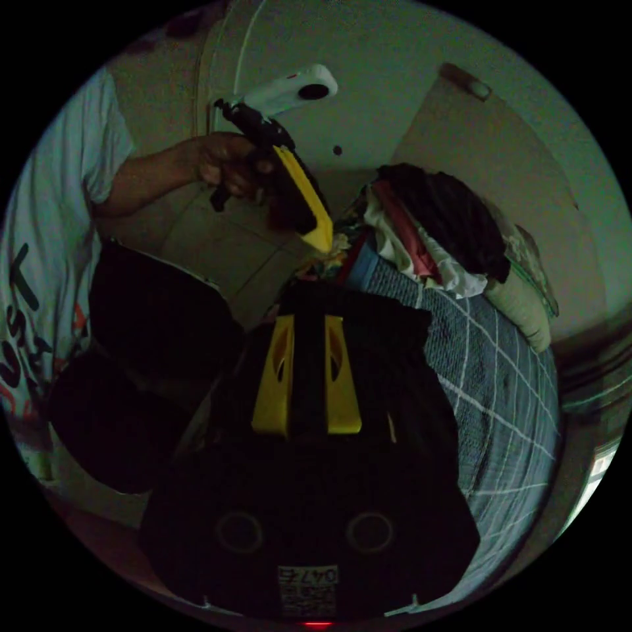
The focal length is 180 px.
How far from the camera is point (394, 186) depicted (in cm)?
39.6
